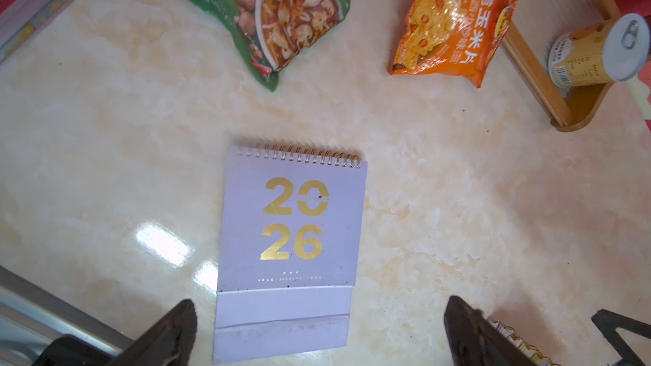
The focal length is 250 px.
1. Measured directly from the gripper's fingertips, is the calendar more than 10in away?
nope
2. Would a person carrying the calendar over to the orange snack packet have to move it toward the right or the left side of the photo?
right
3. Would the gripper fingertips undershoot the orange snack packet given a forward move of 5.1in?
yep
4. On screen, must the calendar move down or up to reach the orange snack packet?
up
